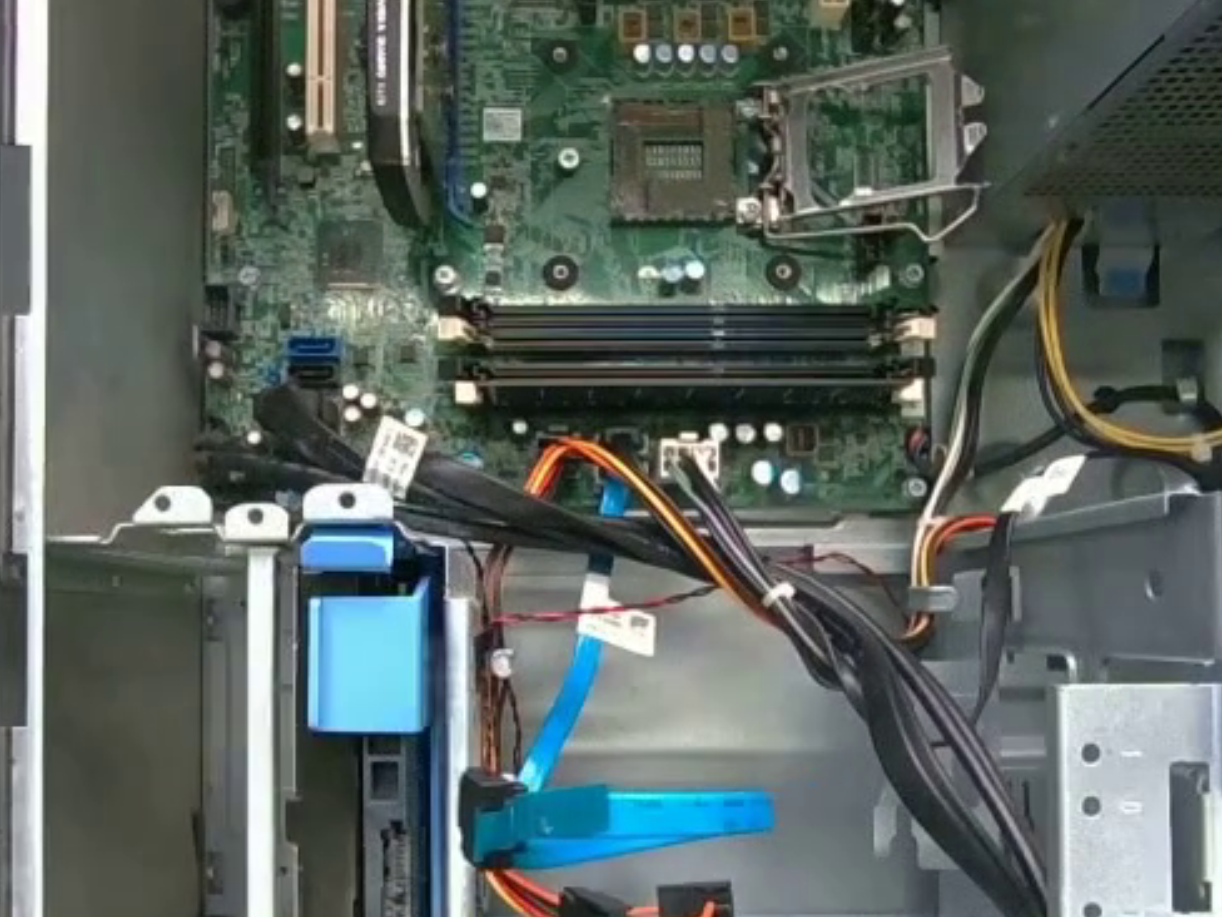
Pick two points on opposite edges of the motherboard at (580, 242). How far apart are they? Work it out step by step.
Physical size: about 24.3 cm
Edge pixels: (209, 232), (927, 253)
Size in pixels = sqrt((927 - 209)^2 + (253 - 232)^2) = 718 px
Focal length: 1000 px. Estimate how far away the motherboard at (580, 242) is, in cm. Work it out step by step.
Depth = focal length * physical size / size in pixels = 1000 * 24.3 / 718 = 33.8 cm
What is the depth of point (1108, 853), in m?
0.19
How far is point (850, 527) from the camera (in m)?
0.34
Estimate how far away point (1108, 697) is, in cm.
18.7
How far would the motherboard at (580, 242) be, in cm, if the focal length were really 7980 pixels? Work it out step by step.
Depth = focal length * physical size / size in pixels = 7980 * 24.3 / 718 = 270.1 cm
